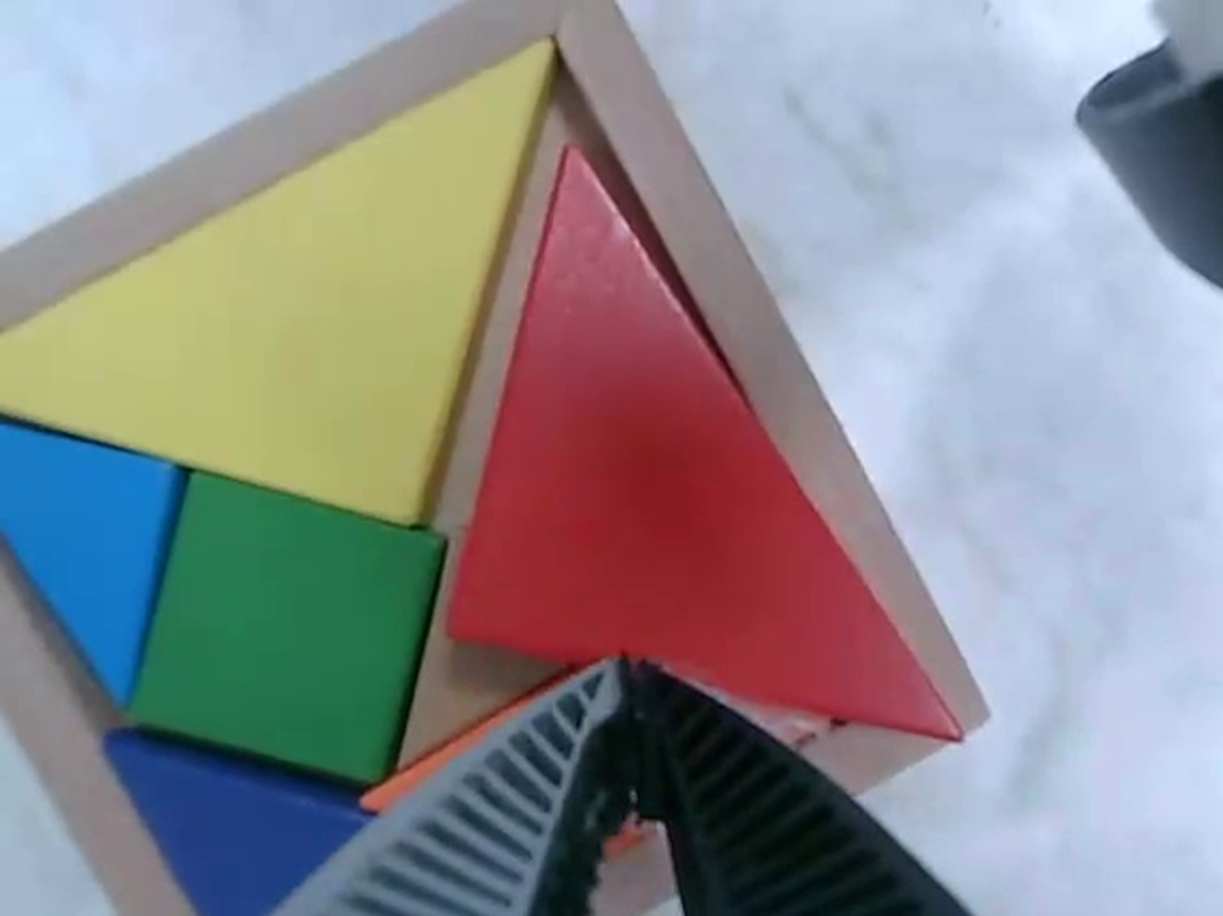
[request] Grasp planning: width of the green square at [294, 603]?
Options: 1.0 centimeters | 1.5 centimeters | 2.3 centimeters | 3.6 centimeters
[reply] 3.6 centimeters
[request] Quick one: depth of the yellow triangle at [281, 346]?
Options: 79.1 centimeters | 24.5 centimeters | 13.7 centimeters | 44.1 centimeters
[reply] 13.7 centimeters
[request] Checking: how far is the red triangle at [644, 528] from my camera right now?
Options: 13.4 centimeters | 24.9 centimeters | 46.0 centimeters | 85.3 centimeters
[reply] 13.4 centimeters
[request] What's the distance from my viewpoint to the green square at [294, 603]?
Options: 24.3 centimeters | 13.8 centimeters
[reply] 13.8 centimeters
